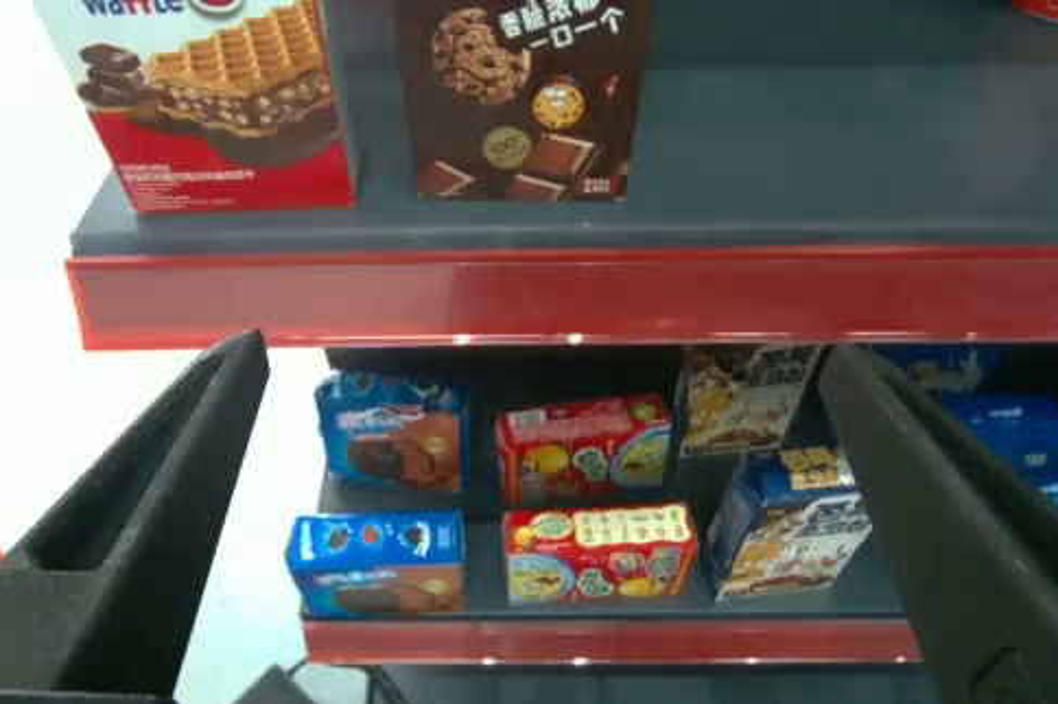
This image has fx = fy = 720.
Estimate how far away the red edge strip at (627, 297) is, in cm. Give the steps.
Real size ≈ 3.9 cm
Opposite edges: (627, 249), (628, 341)
Apparent size = √((628 − 627)² + (341 − 249)²) = 92 px
Depth = focal length × real size ÷ apparent size = 720 × 3.9 ÷ 92 = 30.5 cm
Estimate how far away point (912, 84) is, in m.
0.36
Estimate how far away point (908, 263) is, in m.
0.27
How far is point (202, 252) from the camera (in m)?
0.29
